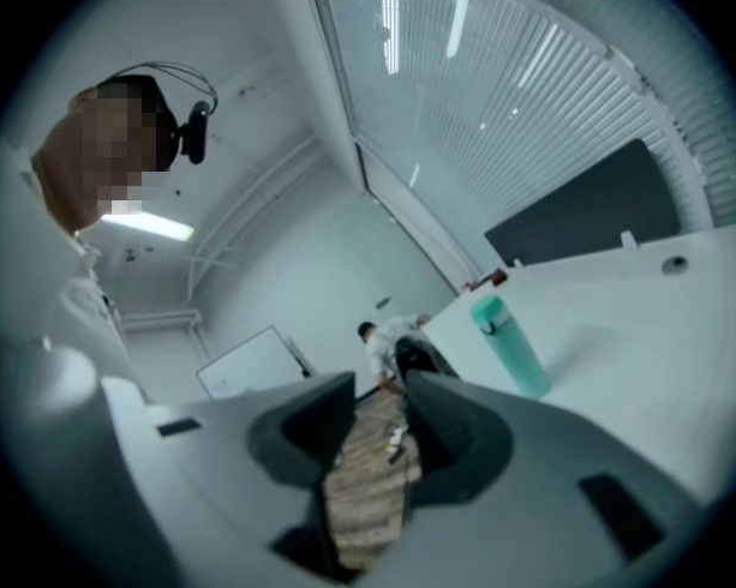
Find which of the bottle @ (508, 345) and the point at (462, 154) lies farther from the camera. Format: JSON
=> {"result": "point at (462, 154)"}
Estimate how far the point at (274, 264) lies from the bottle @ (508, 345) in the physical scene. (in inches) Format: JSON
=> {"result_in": 124.5}
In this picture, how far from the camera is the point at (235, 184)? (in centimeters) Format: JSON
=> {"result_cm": 215.0}
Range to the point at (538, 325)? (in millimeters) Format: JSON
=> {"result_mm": 393}
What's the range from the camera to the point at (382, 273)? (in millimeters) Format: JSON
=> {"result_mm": 2396}
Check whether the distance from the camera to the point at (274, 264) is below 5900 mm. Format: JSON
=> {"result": true}
